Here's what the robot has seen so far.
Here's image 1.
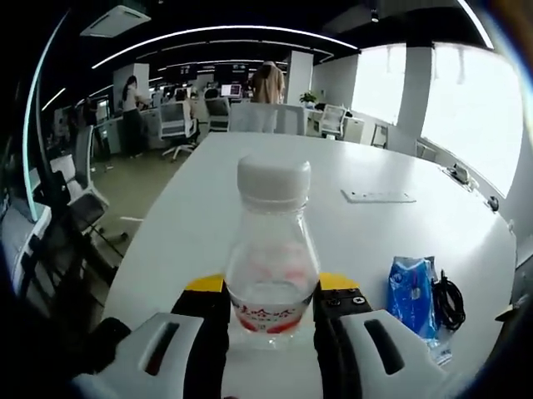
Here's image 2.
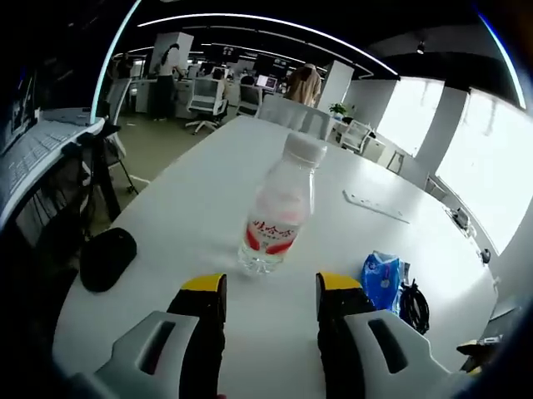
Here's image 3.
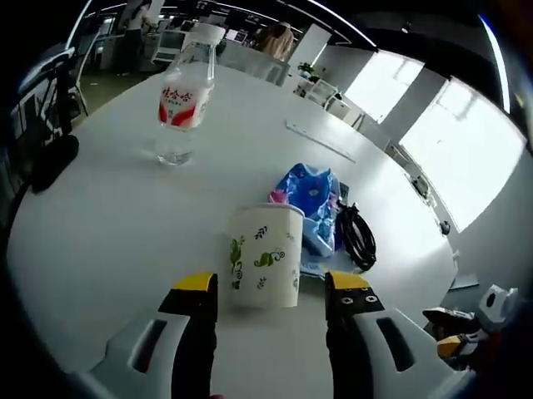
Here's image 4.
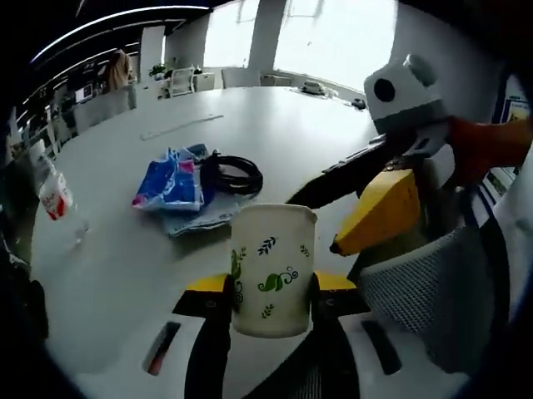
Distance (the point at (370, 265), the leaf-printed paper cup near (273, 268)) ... 18.0 centimetres.
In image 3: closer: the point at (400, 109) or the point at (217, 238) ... The point at (217, 238).
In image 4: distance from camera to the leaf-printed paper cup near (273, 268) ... 9.2 centimetres.
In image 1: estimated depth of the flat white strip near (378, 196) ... 42.3 centimetres.
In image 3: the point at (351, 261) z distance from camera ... 23.1 centimetres.
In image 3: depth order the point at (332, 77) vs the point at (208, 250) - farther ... The point at (332, 77).
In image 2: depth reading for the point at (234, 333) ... 14.2 centimetres.
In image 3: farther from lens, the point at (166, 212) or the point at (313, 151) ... The point at (313, 151).
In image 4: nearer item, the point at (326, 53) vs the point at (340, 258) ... The point at (340, 258).
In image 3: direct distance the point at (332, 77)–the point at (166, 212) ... 549.9 centimetres.
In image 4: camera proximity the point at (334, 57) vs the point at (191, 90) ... The point at (334, 57).
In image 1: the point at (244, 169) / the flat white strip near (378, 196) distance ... 47.0 centimetres.
